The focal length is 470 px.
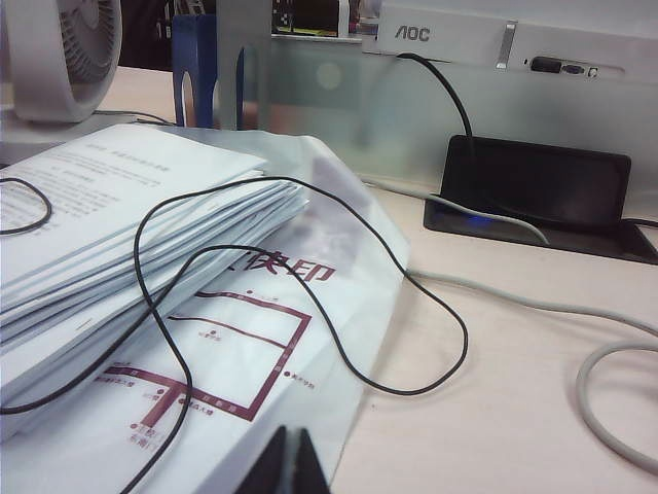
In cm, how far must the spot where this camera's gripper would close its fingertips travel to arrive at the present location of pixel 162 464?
17.5

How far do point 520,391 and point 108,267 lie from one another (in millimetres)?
290

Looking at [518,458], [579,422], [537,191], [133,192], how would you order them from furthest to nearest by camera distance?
1. [537,191]
2. [133,192]
3. [579,422]
4. [518,458]

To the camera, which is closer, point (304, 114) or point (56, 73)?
point (56, 73)

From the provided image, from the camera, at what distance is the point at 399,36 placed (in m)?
0.820

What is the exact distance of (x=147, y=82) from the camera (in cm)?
111.5

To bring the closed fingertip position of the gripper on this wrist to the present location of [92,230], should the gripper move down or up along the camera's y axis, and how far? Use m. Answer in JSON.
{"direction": "up", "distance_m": 0.050}

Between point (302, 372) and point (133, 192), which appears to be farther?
point (133, 192)

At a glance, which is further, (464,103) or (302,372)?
(464,103)

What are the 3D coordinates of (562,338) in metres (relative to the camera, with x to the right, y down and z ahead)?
(0.186, 0.074, 0.388)

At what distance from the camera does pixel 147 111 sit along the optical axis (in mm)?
894

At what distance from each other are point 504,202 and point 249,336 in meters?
0.422

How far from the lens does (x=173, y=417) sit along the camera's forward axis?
257 millimetres

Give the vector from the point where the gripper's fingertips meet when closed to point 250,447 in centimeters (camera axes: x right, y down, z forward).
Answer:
(-3.8, 7.0, 15.8)

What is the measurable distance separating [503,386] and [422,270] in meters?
0.157

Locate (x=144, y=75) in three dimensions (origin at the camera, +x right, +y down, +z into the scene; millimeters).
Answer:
(-490, -437, 1190)

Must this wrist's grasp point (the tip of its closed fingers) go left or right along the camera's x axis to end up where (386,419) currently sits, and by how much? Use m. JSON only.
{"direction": "right", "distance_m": 0.040}

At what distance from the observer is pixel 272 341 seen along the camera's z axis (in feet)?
1.043

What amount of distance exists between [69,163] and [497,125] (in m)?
0.505

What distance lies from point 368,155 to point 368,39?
0.995 ft

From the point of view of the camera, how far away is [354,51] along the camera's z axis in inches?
24.41

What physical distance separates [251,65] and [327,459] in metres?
0.511

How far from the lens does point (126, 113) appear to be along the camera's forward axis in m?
0.753

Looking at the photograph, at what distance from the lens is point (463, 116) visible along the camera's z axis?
593mm

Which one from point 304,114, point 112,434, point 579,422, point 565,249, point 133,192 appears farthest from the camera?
point 304,114

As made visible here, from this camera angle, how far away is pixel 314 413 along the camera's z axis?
0.284 metres

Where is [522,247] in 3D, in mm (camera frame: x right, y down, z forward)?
(208, -1, 527)
